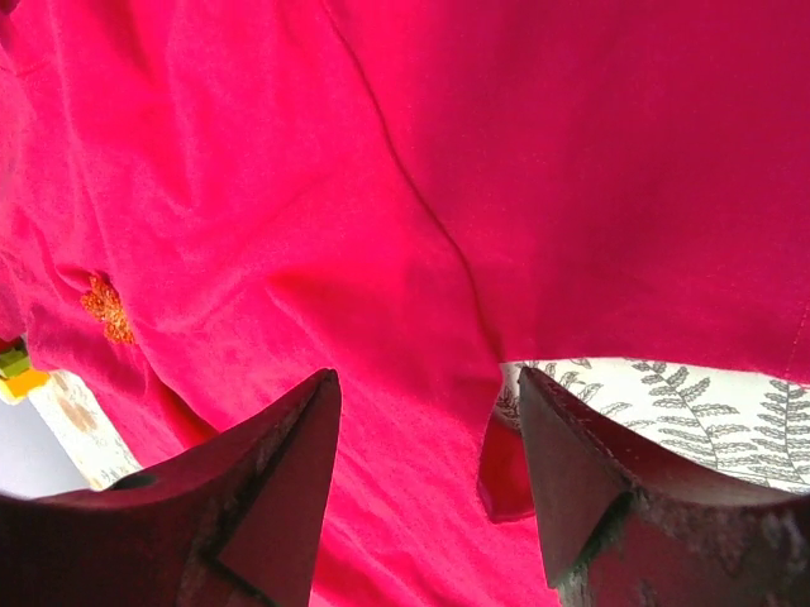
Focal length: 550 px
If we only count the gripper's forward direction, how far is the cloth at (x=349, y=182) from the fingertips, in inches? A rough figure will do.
Approx. 2 in.

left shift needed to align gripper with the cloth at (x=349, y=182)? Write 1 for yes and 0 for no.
1

